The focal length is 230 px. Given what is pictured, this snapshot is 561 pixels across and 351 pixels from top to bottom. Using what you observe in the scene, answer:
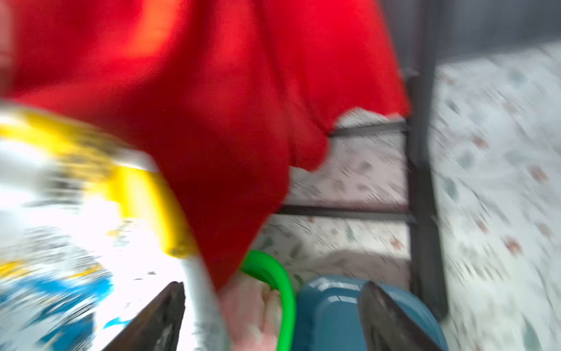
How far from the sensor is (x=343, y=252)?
1.217ft

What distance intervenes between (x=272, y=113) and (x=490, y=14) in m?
0.432

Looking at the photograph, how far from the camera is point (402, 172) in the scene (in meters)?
0.392

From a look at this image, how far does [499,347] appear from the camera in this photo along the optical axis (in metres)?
0.261

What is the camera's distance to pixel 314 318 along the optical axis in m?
0.334

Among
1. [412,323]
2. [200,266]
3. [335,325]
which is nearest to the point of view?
[412,323]

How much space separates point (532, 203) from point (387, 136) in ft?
0.677

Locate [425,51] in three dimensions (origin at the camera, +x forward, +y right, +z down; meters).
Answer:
(0.206, 0.132, -0.106)

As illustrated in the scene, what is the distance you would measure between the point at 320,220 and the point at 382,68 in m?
0.245

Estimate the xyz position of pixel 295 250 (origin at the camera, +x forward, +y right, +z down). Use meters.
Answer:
(0.405, 0.026, 0.121)

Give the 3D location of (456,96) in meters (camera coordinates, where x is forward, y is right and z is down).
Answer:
(0.417, 0.320, -0.134)

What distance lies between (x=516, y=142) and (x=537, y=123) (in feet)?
0.135

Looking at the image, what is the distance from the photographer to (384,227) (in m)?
0.362

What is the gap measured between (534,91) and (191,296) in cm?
54.3

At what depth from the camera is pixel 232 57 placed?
0.739 feet

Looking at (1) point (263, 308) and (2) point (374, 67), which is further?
(1) point (263, 308)

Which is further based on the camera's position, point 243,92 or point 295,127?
point 295,127

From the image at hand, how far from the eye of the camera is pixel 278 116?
12.17 inches

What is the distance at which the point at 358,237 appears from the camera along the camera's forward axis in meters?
0.373

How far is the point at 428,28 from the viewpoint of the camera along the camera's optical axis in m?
0.190

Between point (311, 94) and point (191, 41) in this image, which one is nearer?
point (191, 41)

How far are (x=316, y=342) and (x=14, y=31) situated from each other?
42.4 cm

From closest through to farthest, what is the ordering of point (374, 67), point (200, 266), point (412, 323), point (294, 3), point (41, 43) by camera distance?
point (412, 323)
point (200, 266)
point (41, 43)
point (294, 3)
point (374, 67)
